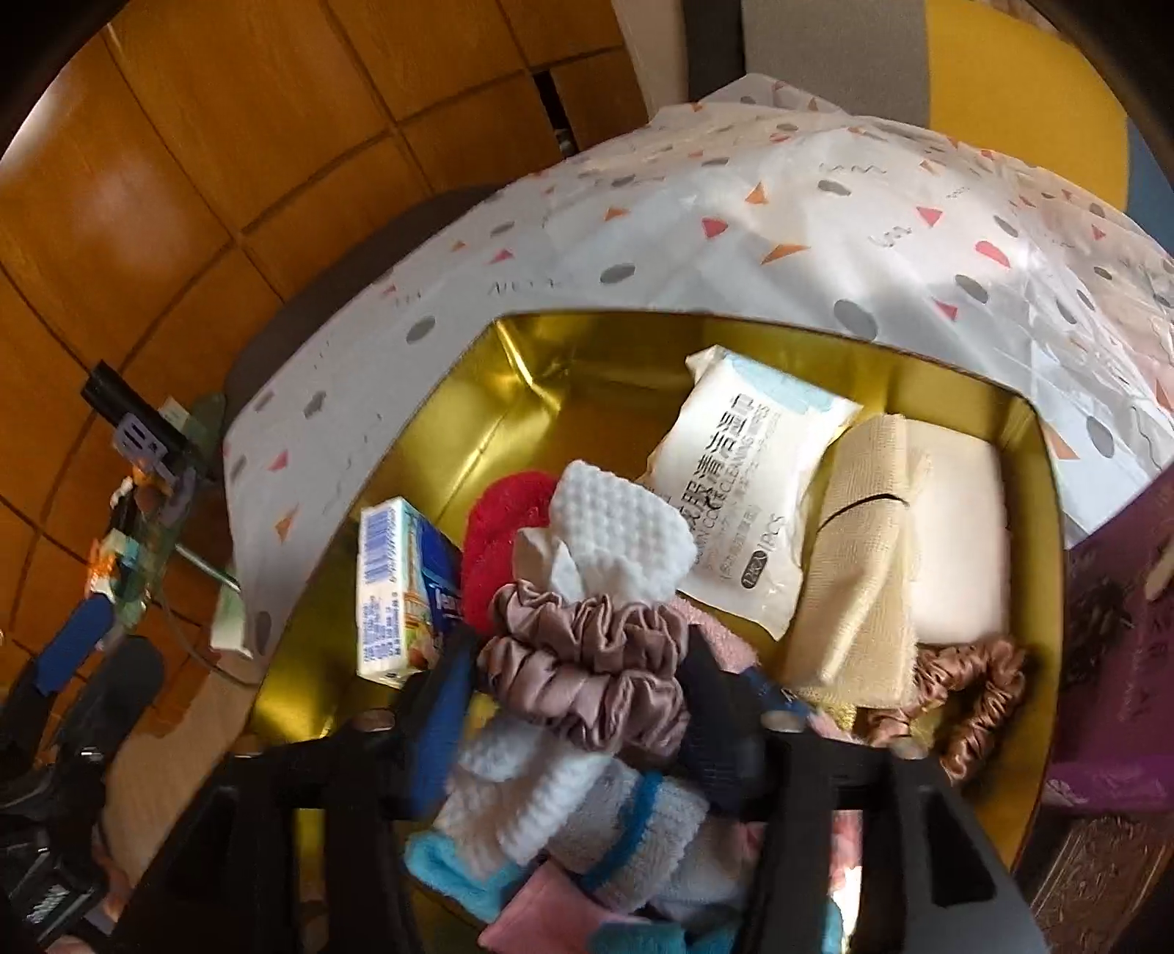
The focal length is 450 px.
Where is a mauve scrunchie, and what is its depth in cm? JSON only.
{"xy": [593, 634], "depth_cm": 9.6}
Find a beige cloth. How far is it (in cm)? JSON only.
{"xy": [850, 643], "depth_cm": 10.7}
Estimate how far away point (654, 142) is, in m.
0.509
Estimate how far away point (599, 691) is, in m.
0.094
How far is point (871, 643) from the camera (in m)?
0.110
